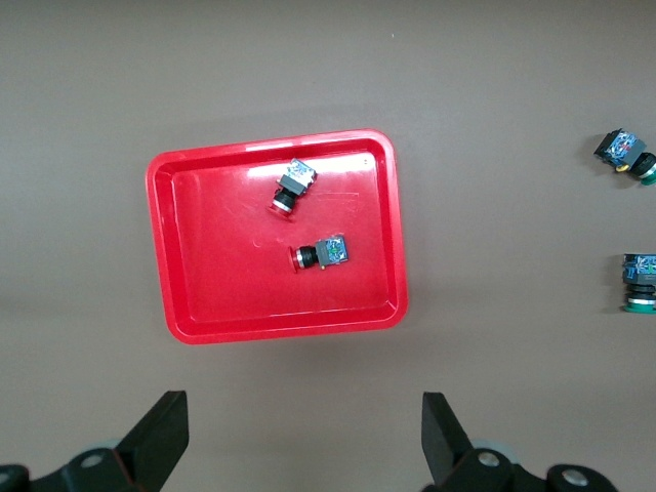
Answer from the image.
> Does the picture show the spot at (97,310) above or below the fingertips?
In the picture, the spot at (97,310) is above the fingertips.
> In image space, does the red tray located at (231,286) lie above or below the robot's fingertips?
The red tray located at (231,286) appears above the robot's fingertips in the image.
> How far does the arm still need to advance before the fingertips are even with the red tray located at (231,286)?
About 0.396 m along the axis.
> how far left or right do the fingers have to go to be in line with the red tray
That's 0.132 m left.
